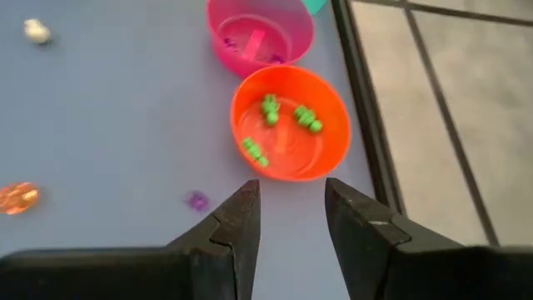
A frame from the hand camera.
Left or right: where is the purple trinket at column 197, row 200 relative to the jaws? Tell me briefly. To grasp the purple trinket at column 197, row 200, the jaws have to slide left.
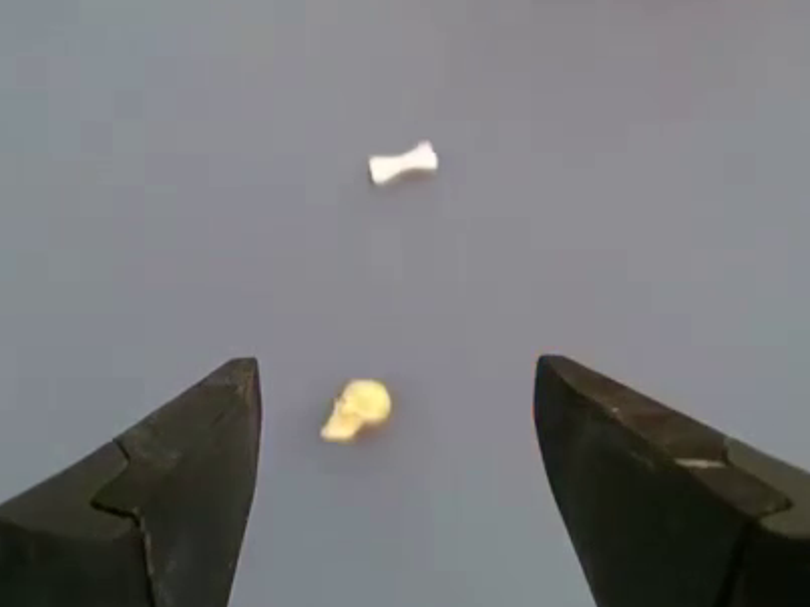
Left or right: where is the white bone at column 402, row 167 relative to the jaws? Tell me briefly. To grasp the white bone at column 402, row 167, the jaws have to slide right.
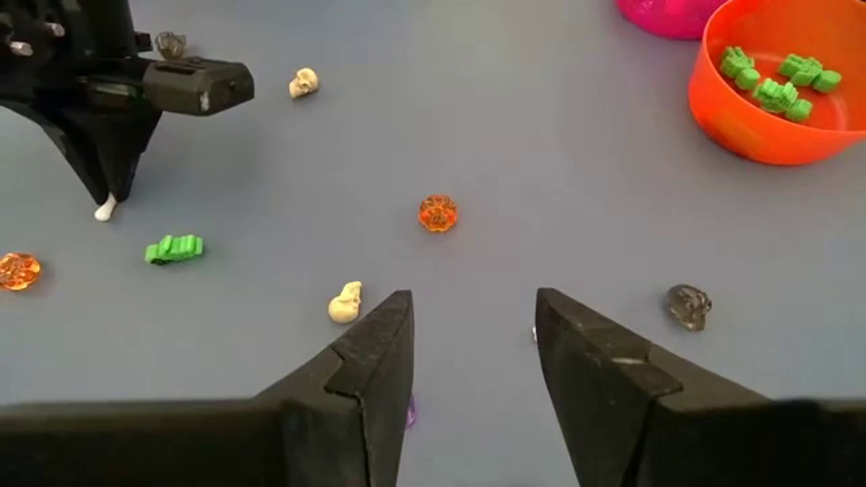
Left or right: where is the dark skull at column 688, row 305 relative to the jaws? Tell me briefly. To grasp the dark skull at column 688, row 305, the jaws have to slide right.
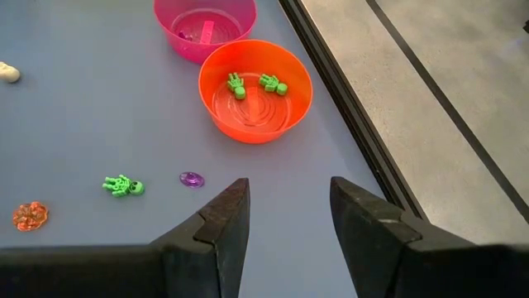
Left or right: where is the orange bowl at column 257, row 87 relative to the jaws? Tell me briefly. To grasp the orange bowl at column 257, row 87, the jaws have to slide left.
